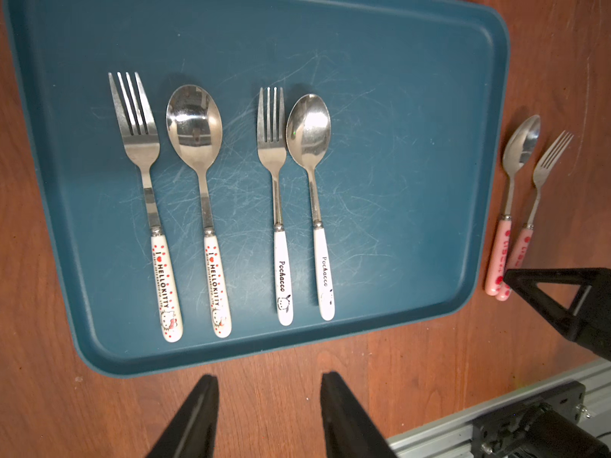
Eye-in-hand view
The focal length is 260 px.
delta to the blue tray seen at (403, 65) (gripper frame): Right by 11.0 centimetres, up by 10.7 centimetres and forward by 19.0 centimetres
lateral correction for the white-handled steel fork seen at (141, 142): Left
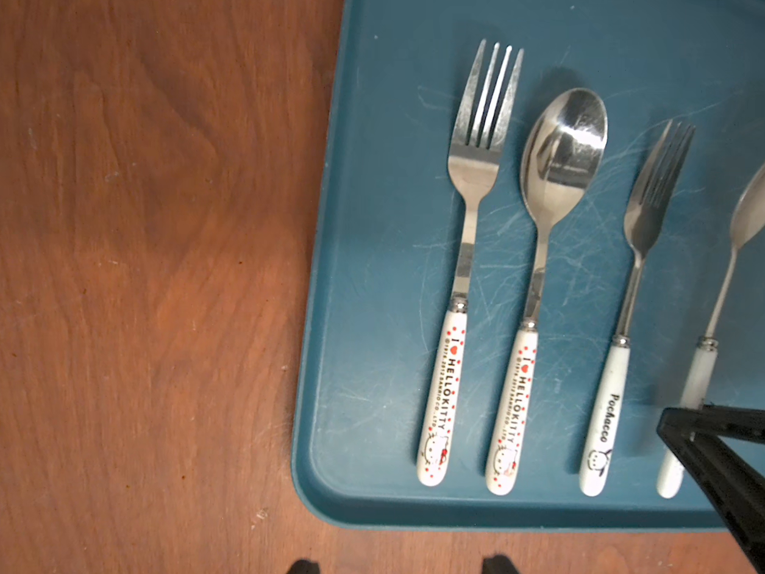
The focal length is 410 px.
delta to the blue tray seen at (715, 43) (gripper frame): Right by 14.5 centimetres, up by 11.4 centimetres and forward by 16.6 centimetres
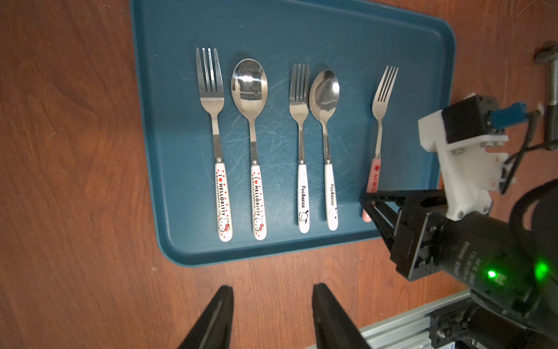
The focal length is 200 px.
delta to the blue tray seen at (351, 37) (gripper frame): Right by 8.8 centimetres, up by 12.0 centimetres and forward by 20.8 centimetres
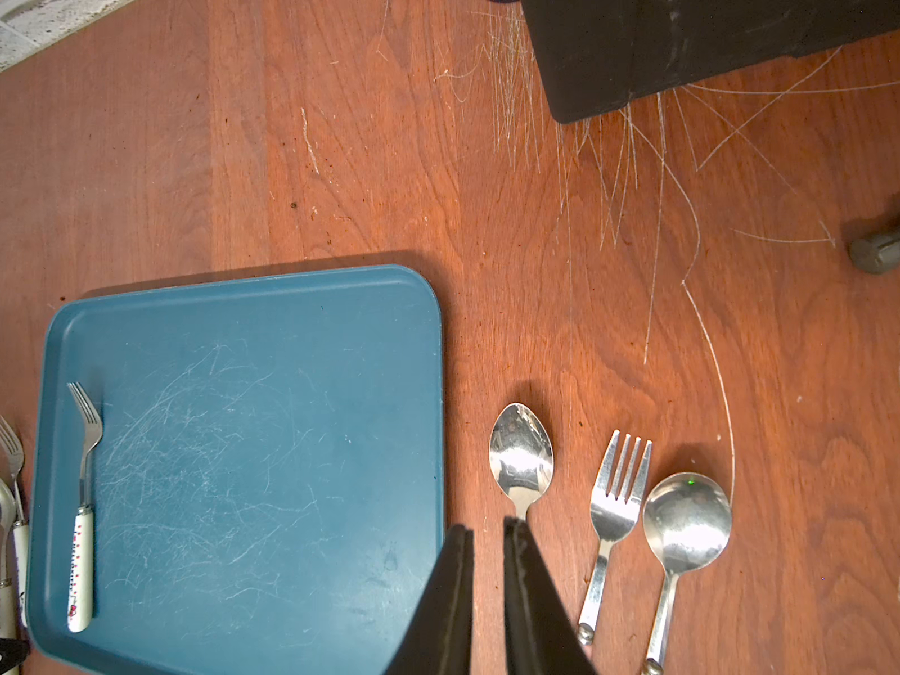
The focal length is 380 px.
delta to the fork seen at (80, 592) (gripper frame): Left by 32.6 centimetres, down by 21.3 centimetres and forward by 11.4 centimetres
